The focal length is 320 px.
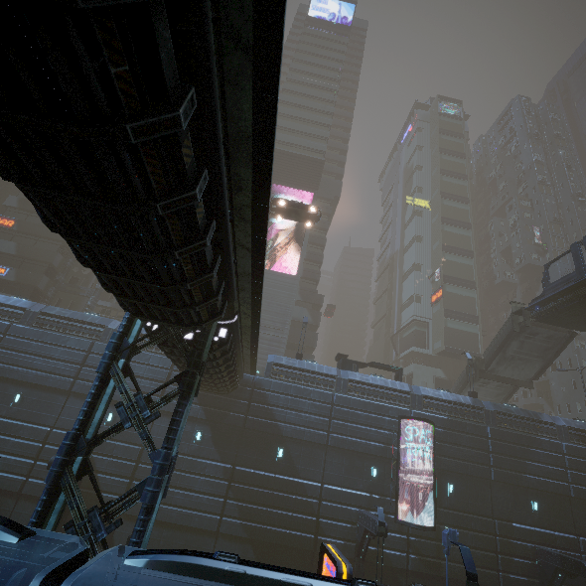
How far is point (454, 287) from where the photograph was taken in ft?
163

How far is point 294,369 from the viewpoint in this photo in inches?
971

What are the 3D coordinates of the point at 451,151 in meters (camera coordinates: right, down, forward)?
(31.74, -28.26, 63.62)

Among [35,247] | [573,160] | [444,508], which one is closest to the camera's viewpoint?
[444,508]

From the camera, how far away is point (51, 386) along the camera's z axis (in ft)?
70.8

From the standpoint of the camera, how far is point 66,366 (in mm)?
22220

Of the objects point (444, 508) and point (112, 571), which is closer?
point (112, 571)

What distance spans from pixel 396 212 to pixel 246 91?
7174 cm

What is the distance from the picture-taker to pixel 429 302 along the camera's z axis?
5105 cm

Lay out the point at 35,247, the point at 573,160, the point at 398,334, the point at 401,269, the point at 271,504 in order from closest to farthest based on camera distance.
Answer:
the point at 271,504, the point at 35,247, the point at 398,334, the point at 401,269, the point at 573,160

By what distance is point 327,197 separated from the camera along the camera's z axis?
167ft

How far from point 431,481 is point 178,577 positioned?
17.0 meters

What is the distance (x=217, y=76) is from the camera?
490 cm

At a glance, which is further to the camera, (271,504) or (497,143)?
(497,143)

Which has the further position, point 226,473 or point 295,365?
point 295,365

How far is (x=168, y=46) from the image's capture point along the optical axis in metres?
3.55

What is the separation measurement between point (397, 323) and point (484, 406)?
30.4 m

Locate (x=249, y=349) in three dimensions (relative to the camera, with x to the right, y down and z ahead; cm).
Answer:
(-242, 318, 1791)

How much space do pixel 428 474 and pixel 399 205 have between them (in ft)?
195

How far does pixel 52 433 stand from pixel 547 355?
3886 centimetres

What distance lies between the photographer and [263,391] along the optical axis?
75.8ft

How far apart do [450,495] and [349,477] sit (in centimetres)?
721

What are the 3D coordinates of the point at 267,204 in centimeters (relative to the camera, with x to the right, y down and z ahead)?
(-56, -199, 716)
